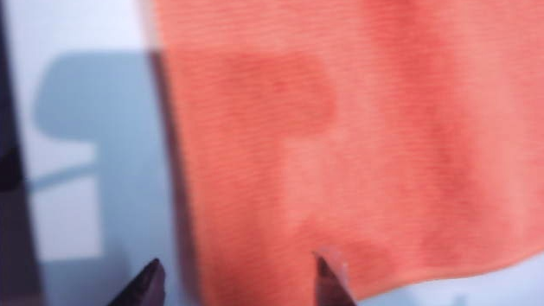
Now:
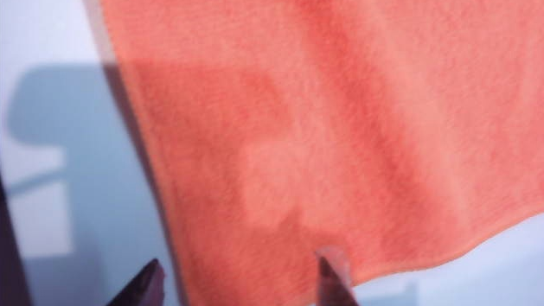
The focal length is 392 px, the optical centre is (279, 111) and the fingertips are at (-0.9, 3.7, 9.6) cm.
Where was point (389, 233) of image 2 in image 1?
[432, 236]
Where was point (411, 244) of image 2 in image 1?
[455, 249]
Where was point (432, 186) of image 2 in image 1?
[489, 185]
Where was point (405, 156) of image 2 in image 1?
[462, 148]
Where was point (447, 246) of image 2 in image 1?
[499, 255]
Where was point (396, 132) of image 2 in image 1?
[455, 120]
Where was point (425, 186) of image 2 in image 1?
[481, 185]
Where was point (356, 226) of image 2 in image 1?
[395, 226]
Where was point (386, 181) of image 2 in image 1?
[435, 177]
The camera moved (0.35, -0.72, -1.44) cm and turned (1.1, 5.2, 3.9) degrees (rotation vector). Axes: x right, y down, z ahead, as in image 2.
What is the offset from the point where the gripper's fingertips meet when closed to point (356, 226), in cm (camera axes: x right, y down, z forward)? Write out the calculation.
Match in image 1: (395, 226)
Lens distortion: small
With the camera's turn undone = (395, 226) rotated by (-1.1, -5.2, -3.9) degrees = (365, 225)
Disparity in x = 365 - 356 = 9 px, too small to triangulate
Depth by eye ≈ 14.6 cm
Right of the camera = (x - centre x) × depth / focal length = (356 - 279) × 14.6 / 392 = 2.9 cm
Down from the camera = (y - centre y) × depth / focal length = (226 - 111) × 14.6 / 392 = 4.3 cm
From the fingertips = (right, down, depth) - fingertips = (2.9, 4.3, 14.6) - (-0.9, 3.7, 9.6) = (3.8, 0.6, 5.0) cm
Between the fingers? no
